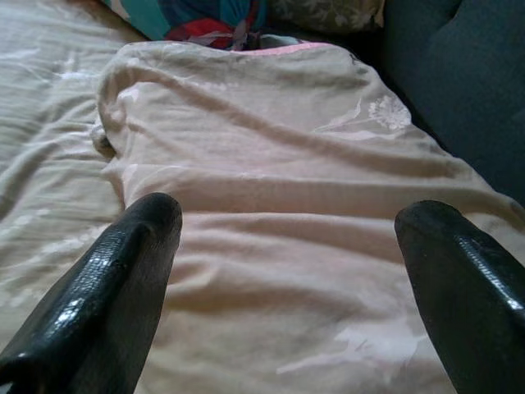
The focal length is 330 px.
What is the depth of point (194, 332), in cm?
20.4
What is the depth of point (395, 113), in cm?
41.0
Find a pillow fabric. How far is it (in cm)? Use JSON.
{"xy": [217, 24], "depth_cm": 52.9}
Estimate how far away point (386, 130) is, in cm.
38.5
